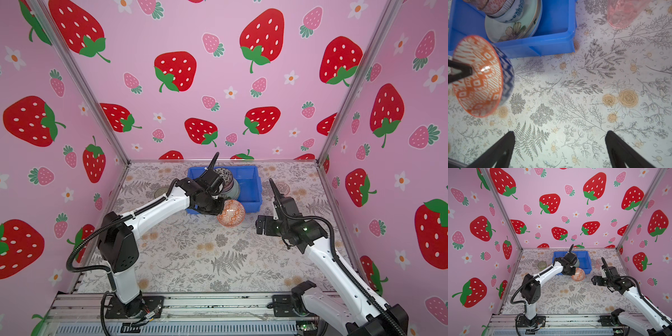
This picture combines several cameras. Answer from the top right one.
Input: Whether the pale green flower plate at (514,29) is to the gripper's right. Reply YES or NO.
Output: NO.
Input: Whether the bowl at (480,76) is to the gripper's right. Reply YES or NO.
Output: NO.
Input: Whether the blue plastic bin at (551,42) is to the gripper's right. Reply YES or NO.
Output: NO.
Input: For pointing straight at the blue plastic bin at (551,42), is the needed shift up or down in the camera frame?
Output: up
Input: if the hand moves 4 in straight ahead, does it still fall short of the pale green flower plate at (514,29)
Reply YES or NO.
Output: YES.
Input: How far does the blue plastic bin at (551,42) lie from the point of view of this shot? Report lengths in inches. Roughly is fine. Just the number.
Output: 7
